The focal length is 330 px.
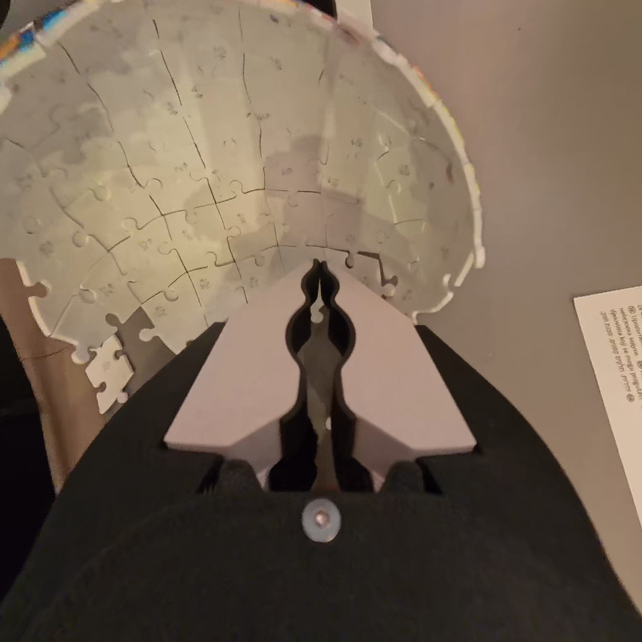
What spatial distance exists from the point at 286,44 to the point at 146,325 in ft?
0.497

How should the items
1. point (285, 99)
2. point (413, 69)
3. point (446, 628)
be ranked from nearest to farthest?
point (446, 628) < point (413, 69) < point (285, 99)

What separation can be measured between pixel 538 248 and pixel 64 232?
0.589 feet

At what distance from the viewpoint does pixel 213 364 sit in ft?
0.272

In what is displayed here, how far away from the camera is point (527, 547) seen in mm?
50

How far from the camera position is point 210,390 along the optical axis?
7.6 cm

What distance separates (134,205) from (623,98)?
0.205 m

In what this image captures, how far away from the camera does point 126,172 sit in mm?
107

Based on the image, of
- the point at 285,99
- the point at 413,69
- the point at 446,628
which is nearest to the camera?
the point at 446,628

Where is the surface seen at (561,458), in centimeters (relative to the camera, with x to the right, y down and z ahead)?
(9.6, 5.4, 13.6)

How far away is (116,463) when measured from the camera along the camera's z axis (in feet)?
0.206

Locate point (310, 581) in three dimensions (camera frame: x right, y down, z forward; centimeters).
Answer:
(-0.1, 3.4, 4.7)

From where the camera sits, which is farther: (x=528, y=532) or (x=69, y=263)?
(x=69, y=263)

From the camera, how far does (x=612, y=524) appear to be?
0.432ft

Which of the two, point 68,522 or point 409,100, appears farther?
point 409,100

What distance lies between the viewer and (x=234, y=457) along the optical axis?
6.5 cm

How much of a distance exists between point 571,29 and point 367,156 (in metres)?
0.130

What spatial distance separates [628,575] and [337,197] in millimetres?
179

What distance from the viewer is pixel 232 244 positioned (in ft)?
0.455

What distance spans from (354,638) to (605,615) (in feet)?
0.114

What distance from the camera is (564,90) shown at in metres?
0.138

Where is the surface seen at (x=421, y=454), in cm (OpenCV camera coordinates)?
(1.9, 2.5, 6.5)
